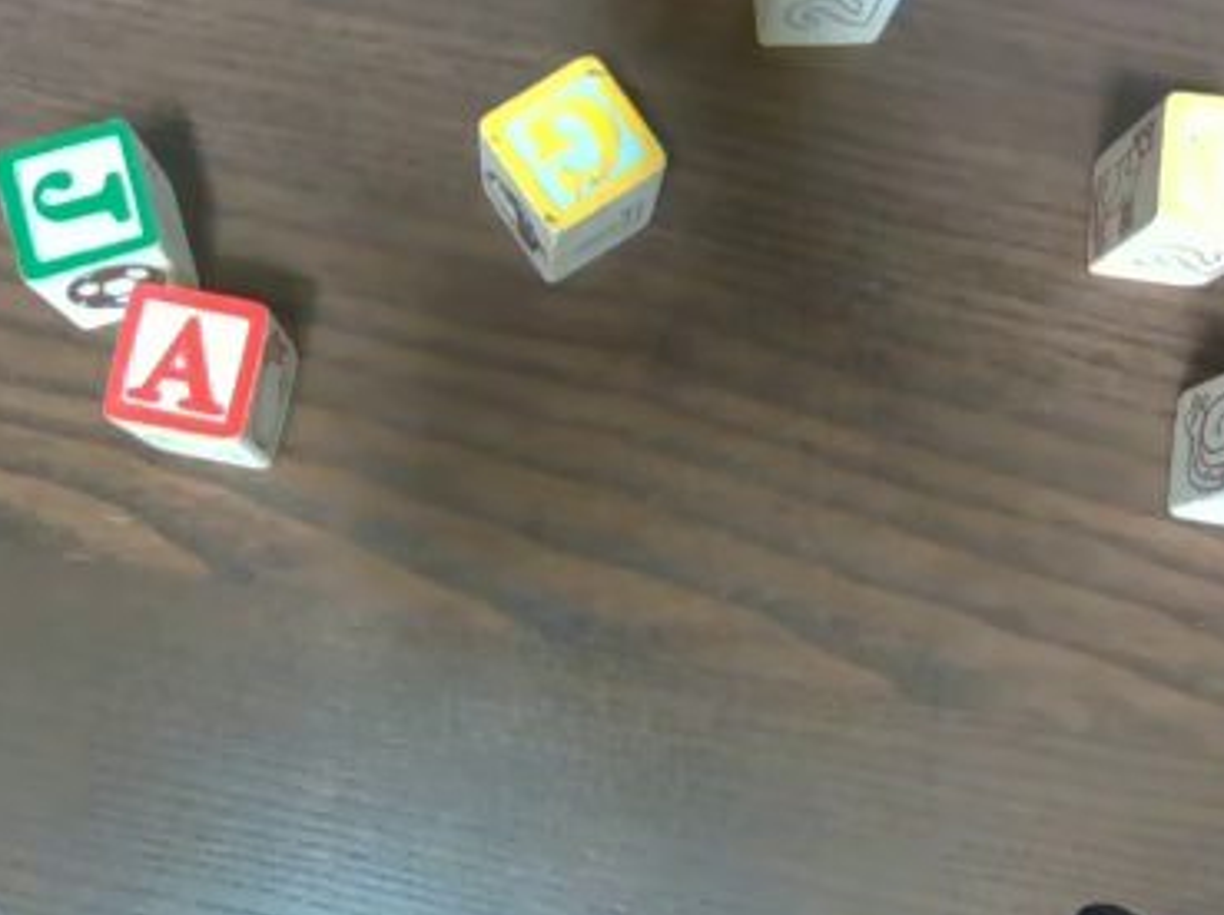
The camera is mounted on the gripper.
Input: Say the yellow cube at pixel (1202, 170) is blown leftward. Does it drift toward the middle or the edge of the image?
Output: the middle
Input: Does moving the yellow cube at pixel (1202, 170) leftward, as the camera sees it, eat into the gap between it and the red-bordered cube at pixel (200, 376)?
Output: yes
Input: Once the picture is rotated 180 degrees, which would have the smaller top-origin y pixel value, the yellow cube at pixel (1202, 170) or the red-bordered cube at pixel (200, 376)?
Output: the red-bordered cube
Input: With y measured downward from the top of the image, whose center has the lower y number, the red-bordered cube at pixel (200, 376) or the yellow cube at pixel (1202, 170)?
Output: the yellow cube
